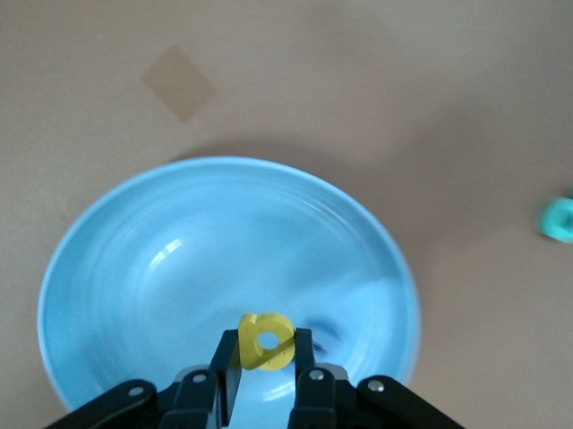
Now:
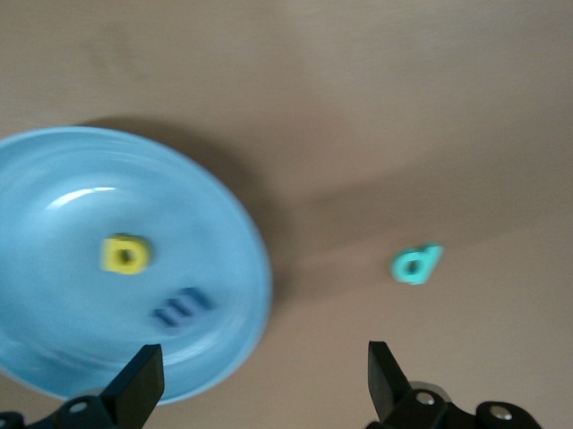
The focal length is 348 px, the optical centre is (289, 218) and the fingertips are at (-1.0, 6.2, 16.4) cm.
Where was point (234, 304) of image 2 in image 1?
[369, 318]
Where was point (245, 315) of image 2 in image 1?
[391, 323]
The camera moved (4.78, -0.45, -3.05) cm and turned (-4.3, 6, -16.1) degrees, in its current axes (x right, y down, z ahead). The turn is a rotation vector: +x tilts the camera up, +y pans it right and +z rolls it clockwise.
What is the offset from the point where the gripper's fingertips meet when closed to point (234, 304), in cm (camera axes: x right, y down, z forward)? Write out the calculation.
In image 1: (369, 318)
Lens distortion: small
Without the rotation = (369, 318) rotated by (4.3, -6, 16.1) degrees = (305, 302)
Disparity in x = 305 - 234 = 71 px
Pixels from centre = 305 - 289 = 16 px
Depth = (focal length × move right - pixels from centre × move ahead) / disparity = (348 × 4.78 - 16 × (-3.05)) / 71 = (1663.44 - (-48.8)) / 71 = 1712.24 / 71 = 24.1 cm
Right of the camera = (x - centre x) × depth / focal length = (234 - 289) × 24.1 / 348 = -3.8 cm
Down from the camera = (y - centre y) × depth / focal length = (304 - 218) × 24.1 / 348 = 6.0 cm
From the fingertips = (right, down, depth) - fingertips = (-3.8, 6.0, 24.1) - (-1.0, 6.2, 16.4) = (-2.8, -0.2, 7.7) cm
Between the fingers? no
